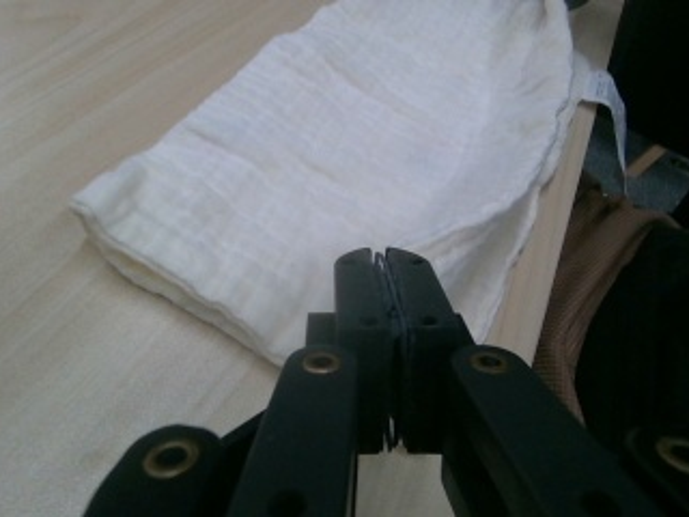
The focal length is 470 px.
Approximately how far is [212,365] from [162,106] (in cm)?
11.4

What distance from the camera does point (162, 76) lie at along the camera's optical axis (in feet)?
0.661

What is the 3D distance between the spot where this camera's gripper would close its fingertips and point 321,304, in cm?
4.9

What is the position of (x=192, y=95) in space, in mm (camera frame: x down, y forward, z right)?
(-70, 200, -66)

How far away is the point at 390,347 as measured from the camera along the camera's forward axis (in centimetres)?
8.1

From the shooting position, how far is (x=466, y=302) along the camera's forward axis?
0.173 meters

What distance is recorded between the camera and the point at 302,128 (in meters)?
0.205

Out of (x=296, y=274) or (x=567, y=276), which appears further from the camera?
(x=567, y=276)

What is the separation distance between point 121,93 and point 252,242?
3.51 inches

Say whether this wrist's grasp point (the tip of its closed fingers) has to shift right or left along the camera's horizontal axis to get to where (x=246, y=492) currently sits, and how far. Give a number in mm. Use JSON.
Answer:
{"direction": "left", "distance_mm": 17}

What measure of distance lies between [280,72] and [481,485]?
20.1 cm

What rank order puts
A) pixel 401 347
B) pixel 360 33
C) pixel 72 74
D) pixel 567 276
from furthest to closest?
1. pixel 567 276
2. pixel 360 33
3. pixel 72 74
4. pixel 401 347

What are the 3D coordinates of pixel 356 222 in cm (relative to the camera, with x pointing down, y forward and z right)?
(-1.4, 18.3, 0.4)

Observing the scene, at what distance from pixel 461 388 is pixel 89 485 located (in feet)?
0.333

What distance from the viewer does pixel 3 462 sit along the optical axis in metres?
0.113

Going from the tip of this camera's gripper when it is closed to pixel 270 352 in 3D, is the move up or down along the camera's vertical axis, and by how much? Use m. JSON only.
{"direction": "down", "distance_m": 0.022}

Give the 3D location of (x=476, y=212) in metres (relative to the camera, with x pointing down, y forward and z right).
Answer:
(-0.018, 0.185, 0.052)

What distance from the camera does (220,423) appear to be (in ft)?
0.430

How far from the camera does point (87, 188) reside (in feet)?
0.507

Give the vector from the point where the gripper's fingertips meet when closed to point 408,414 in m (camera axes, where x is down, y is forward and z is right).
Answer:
(0.019, -0.033, 0.004)

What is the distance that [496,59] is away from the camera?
269 mm

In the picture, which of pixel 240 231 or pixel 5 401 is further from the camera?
pixel 240 231

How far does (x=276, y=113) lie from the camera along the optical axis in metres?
0.205

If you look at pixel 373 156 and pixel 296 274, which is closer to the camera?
pixel 296 274

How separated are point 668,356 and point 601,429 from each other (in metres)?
0.055

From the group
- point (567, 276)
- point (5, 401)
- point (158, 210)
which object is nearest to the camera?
point (5, 401)

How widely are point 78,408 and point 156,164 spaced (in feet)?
0.296
